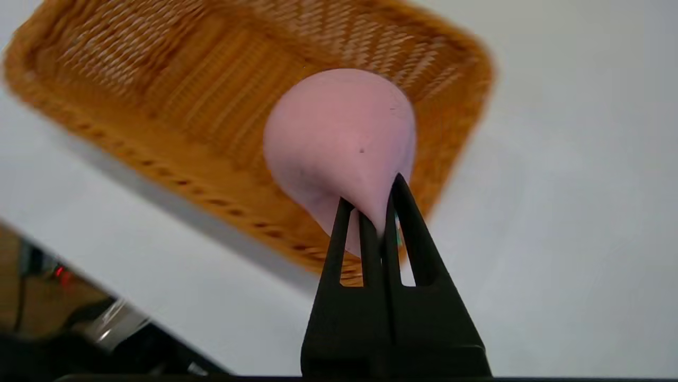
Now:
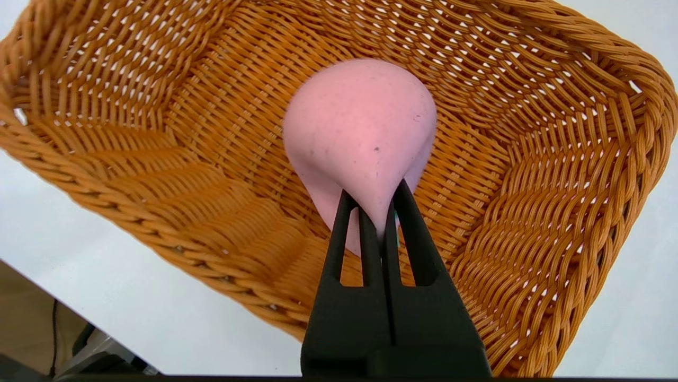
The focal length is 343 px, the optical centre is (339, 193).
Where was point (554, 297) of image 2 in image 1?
hidden
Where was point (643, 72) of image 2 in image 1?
[469, 54]
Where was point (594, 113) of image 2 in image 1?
[450, 87]
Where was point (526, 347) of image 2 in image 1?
hidden
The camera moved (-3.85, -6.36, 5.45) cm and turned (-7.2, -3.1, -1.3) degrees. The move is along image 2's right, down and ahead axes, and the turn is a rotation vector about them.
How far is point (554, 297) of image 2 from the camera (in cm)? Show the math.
Same point in image 1: hidden, so can't triangulate
Estimated depth ≈ 14.5 cm
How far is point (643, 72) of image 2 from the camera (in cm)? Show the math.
Same point in image 1: (469, 54)
Lens distortion: small
Without the rotation = (469, 54) rotated by (7.2, 3.1, 1.3) degrees = (504, 0)
Disparity in x = 504 − 643 = -139 px
Pixels from centre = 504 − 339 = 165 px
Depth = (focal length × move right − pixels from centre × move ahead) ÷ disparity = (343 × (-3.85) − 165 × 5.45) ÷ (-139) = (-1320.55 − 899.25) ÷ (-139) = -2219.8 ÷ (-139) = 16.0 cm
